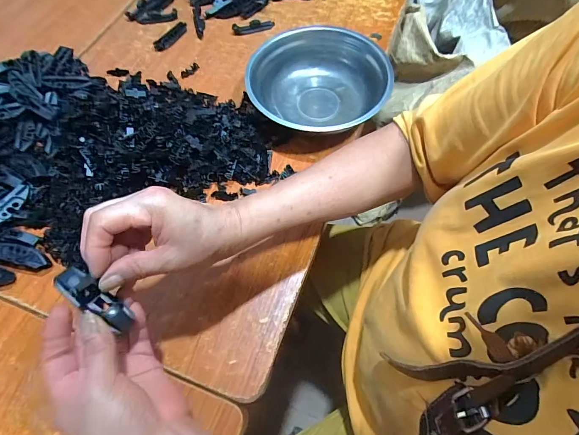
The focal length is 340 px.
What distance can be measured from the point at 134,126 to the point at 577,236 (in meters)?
0.453

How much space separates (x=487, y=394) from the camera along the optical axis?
0.661 feet

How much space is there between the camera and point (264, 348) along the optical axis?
0.370m

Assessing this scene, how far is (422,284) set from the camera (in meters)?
0.278

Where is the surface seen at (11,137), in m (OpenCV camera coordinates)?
(-0.405, -0.118, 0.507)

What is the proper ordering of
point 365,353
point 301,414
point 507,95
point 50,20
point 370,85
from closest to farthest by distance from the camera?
point 507,95 → point 365,353 → point 370,85 → point 50,20 → point 301,414

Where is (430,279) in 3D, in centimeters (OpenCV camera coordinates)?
(11.7, 5.0, 27.4)

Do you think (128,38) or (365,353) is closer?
(365,353)

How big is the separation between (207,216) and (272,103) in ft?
0.942

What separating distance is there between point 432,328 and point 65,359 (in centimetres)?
30.0

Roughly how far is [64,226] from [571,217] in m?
0.507

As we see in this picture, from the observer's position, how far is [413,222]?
517 mm

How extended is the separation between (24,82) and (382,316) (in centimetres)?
60.2

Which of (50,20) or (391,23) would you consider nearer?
(391,23)

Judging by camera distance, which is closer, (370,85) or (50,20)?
(370,85)

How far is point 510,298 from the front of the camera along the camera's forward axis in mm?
215

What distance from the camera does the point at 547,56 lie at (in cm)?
21.7

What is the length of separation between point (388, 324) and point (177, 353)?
8.93 inches

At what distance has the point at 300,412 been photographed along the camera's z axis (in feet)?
2.832

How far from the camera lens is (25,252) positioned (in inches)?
16.51

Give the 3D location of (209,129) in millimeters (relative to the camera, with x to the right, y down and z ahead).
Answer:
(-110, -122, 469)

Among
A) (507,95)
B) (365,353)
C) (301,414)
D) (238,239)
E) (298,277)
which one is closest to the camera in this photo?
(507,95)

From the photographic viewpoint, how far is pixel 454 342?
9.65 inches
